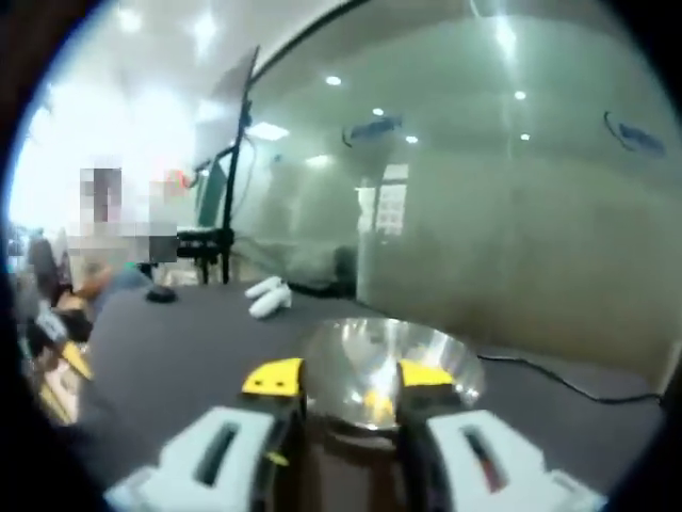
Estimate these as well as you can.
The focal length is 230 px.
Estimate how far from the lens the point at <319, 315> is. Roughly is fine.
52 cm.
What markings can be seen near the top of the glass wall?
There are blue logo-like markings on the glass.
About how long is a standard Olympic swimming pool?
A standard Olympic swimming pool is 50 metres long.
What's the depth to the stainless steel bowl at <386, 361>? Roughly is fine.
25 cm.
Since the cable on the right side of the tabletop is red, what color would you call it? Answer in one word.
Black
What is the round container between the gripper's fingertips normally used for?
It is normally used for holding or mixing food.
